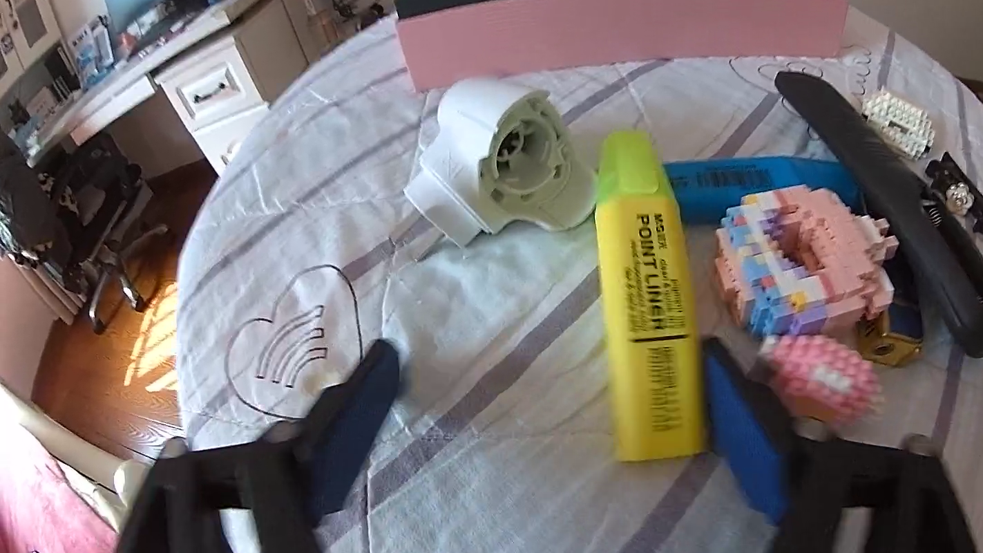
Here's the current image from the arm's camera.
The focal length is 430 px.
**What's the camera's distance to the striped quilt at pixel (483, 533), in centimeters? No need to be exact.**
8 centimeters

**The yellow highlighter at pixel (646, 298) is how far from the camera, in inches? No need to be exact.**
4 inches

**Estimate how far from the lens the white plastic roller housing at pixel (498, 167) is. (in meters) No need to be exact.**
0.14 meters

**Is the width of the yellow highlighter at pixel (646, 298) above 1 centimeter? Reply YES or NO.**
YES

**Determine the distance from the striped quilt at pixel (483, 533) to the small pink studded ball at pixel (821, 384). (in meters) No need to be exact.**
0.09 meters

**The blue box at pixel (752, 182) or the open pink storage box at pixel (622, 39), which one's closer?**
the blue box

